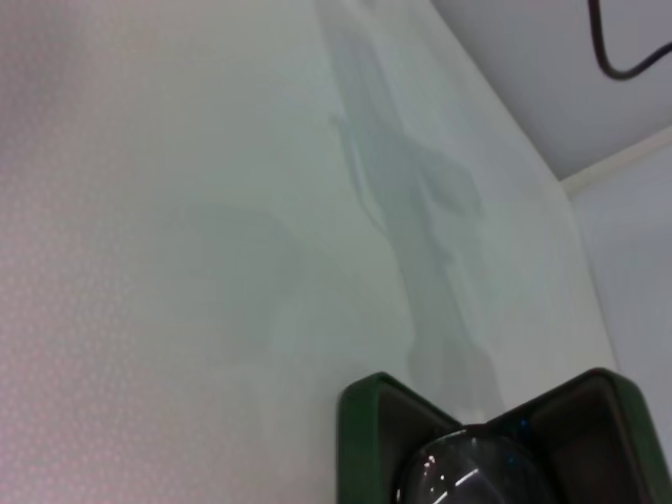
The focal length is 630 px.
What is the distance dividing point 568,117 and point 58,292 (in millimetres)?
585

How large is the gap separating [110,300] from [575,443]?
0.520 ft

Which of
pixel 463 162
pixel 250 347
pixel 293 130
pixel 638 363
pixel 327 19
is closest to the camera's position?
pixel 250 347

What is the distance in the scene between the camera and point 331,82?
12.41 inches

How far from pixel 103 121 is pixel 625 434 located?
18.5 cm

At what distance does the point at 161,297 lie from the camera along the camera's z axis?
0.563ft

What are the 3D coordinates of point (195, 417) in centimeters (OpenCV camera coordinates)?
(-3.9, 4.3, 16.8)

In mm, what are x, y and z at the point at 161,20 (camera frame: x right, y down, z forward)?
(-63, -81, 222)

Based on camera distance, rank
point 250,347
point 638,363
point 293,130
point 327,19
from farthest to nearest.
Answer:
point 638,363, point 327,19, point 293,130, point 250,347

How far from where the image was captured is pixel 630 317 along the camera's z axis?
0.56 metres

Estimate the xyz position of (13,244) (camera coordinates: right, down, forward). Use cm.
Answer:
(-7.4, -0.2, 14.4)

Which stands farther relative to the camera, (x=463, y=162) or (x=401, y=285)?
(x=463, y=162)

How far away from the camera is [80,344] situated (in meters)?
0.15

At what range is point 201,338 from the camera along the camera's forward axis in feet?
0.58

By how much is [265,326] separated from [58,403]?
72 mm

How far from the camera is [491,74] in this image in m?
0.61

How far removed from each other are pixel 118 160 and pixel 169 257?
31 mm

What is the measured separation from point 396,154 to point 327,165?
80mm

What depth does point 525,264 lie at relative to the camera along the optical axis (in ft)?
1.51

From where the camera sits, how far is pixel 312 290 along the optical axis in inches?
8.99

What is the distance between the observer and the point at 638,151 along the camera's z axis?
0.65 metres

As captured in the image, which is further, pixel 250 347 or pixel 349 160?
pixel 349 160

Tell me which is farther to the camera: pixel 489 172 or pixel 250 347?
pixel 489 172
